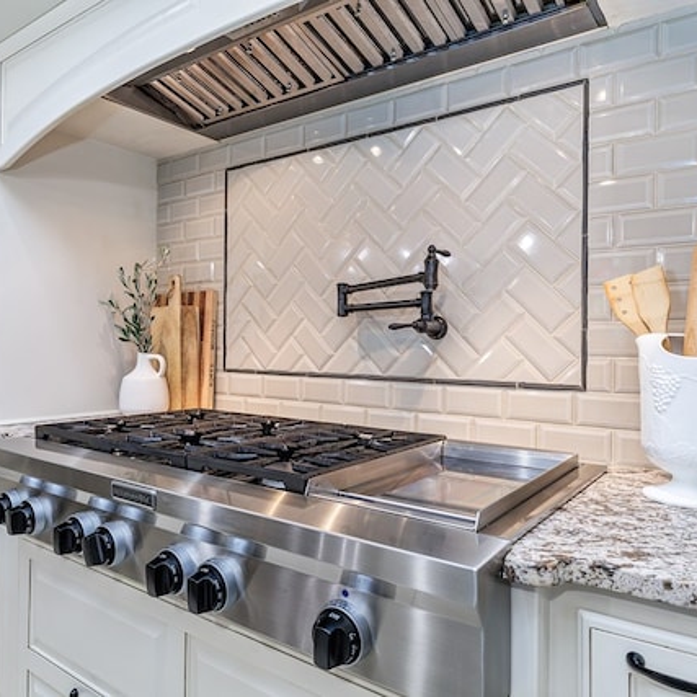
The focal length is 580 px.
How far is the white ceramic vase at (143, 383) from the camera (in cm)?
197.2
